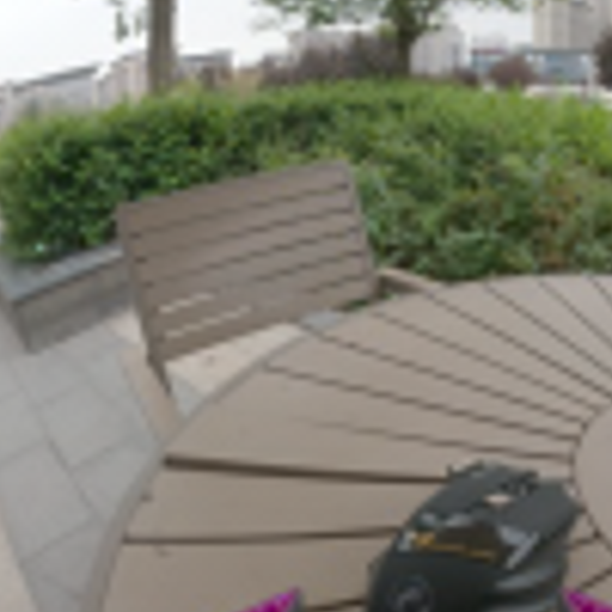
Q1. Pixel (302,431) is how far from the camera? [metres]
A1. 0.374 m

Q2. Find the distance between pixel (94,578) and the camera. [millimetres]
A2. 262 mm

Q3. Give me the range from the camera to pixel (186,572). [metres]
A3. 0.261 m

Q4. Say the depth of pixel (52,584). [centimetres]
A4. 120.0 cm

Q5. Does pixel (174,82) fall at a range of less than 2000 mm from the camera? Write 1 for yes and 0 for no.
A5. 0

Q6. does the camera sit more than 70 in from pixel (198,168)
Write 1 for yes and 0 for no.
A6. 1

